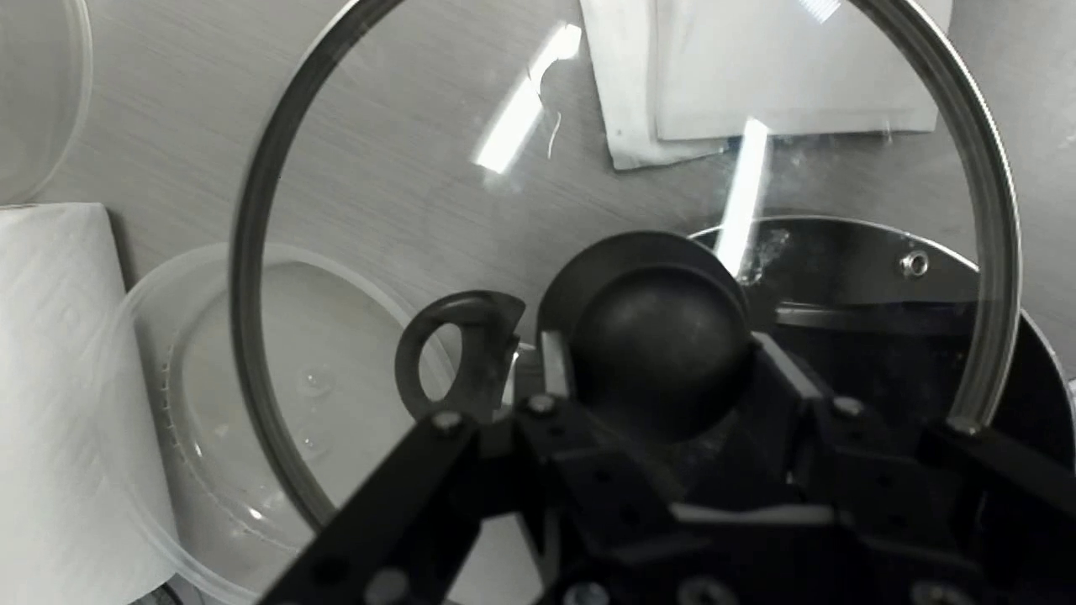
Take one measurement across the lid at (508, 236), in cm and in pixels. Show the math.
Real size ≈ 24.5 cm
Edges: (232, 281), (1004, 158)
Size in pixels = sqrt((1004 - 232)^2 + (281 - 158)^2) = 782 px
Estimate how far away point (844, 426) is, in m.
0.120
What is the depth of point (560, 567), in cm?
10.3
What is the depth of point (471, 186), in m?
0.398
